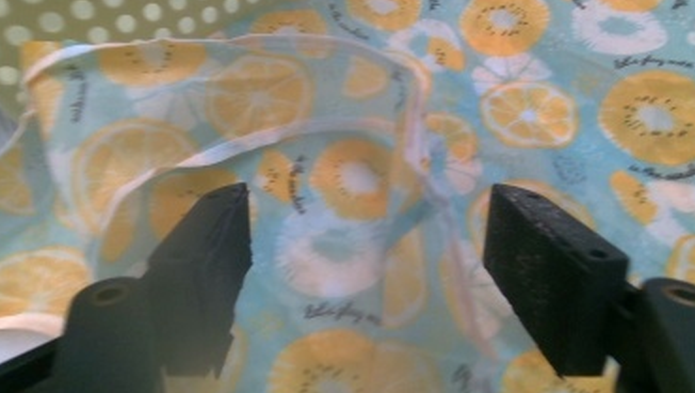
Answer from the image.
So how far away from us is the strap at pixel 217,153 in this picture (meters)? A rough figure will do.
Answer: 0.19 meters or so.
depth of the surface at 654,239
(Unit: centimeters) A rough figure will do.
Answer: Roughly 18 centimeters.
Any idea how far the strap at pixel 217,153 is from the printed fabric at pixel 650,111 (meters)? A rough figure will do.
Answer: I get 0.21 meters.
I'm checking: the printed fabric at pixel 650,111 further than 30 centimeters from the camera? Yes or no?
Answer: no
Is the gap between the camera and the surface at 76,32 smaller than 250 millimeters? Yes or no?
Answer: yes
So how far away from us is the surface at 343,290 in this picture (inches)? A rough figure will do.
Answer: Looks like 7 inches.
